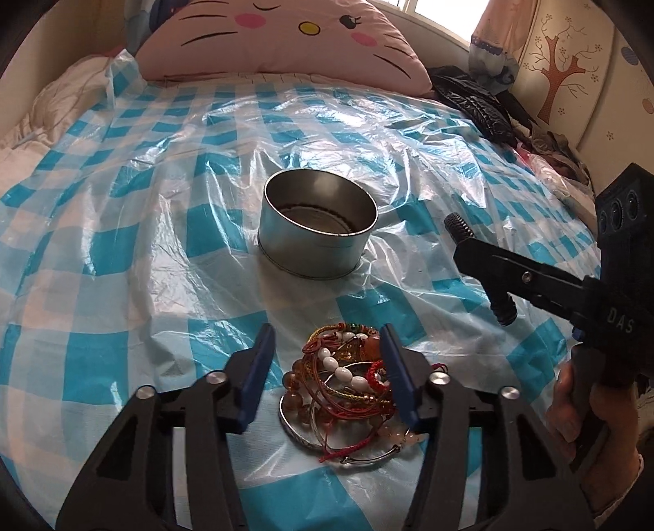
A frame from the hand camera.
I want to know how far the blue-checked plastic sheet near (163, 204) is from the camera.
The blue-checked plastic sheet near (163, 204) sits about 20.1 centimetres away.
Quick check: how far is pixel (235, 132) from the blue-checked plastic sheet near (163, 204)?
They're about 21.1 centimetres apart.
Tell me the distance between pixel (343, 228) and pixel (177, 360).
Looks like 18.5 centimetres.
Where along the depth axis is pixel (343, 228), counting from the camera?
24.4 centimetres or so.
Farther one, pixel (219, 366) or pixel (235, 132)?
The farther one is pixel (235, 132).
